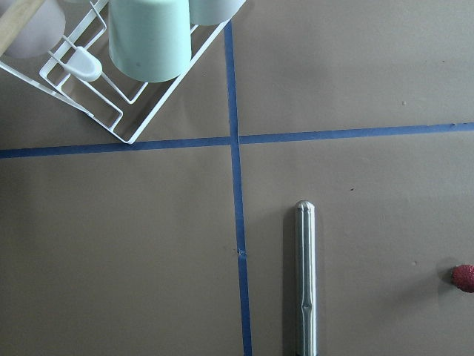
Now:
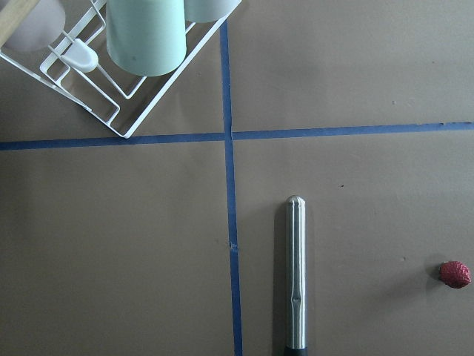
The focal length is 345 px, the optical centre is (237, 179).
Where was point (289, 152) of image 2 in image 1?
[297, 156]
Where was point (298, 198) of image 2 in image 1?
[307, 203]
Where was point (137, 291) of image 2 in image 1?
[144, 300]
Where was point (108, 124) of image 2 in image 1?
[111, 130]
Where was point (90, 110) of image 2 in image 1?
[92, 115]
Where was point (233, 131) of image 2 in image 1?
[240, 135]
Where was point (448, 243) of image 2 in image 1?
[460, 246]
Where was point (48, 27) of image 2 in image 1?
[48, 33]
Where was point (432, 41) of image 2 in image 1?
[443, 39]
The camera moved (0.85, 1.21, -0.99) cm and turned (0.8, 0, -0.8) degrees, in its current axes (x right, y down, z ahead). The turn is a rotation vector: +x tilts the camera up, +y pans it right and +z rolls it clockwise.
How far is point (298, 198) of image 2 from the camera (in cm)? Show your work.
In image 1: (307, 203)
Lens distortion: small
With the camera's turn undone = (307, 203) rotated by (-0.8, 0, 0.8) degrees = (307, 209)
Disparity in y = 209 - 198 = 11 px
Pixels from centre = 209 - 179 = 30 px
Depth = (focal length · move down - pixels from centre · move ahead) / disparity = (345 · 1.21 - 30 · (-0.99)) / 11 = (417.45 - (-29.7)) / 11 = 447.15 / 11 = 40.6 cm
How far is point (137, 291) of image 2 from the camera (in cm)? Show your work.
In image 1: (144, 300)
Lens distortion: small
With the camera's turn undone = (144, 300) rotated by (-0.8, 0, 0.8) degrees = (142, 304)
Disparity in y = 304 - 291 = 13 px
Pixels from centre = 304 - 179 = 125 px
Depth = (focal length · move down - pixels from centre · move ahead) / disparity = (345 · 1.21 - 125 · (-0.99)) / 13 = (417.45 - (-123.75)) / 13 = 541.2 / 13 = 41.6 cm
